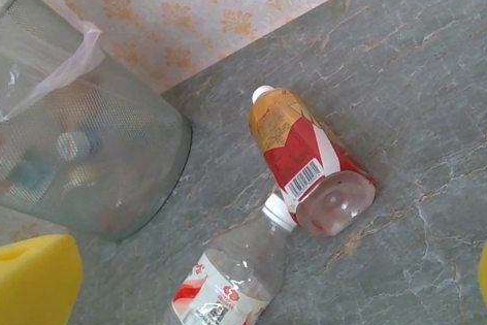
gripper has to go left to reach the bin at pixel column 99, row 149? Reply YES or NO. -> YES.
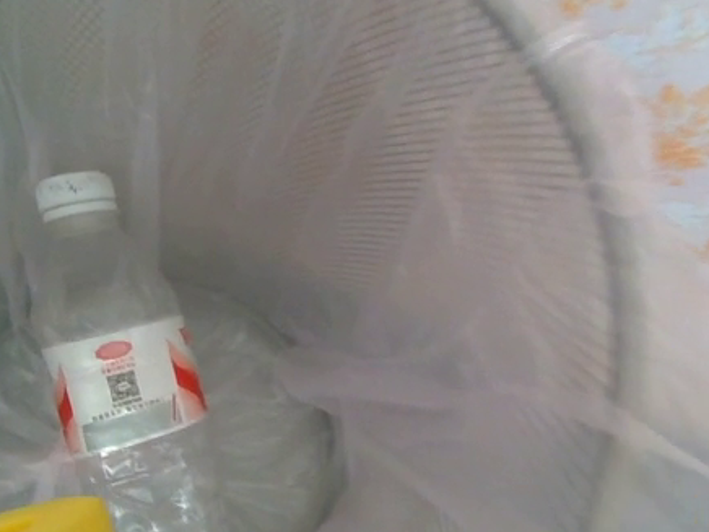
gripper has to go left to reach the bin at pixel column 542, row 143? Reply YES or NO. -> NO.
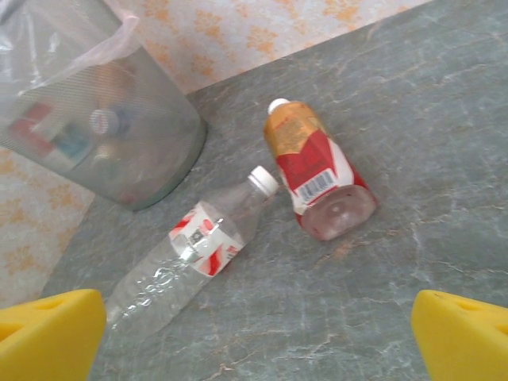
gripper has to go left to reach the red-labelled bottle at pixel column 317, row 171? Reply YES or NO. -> NO.
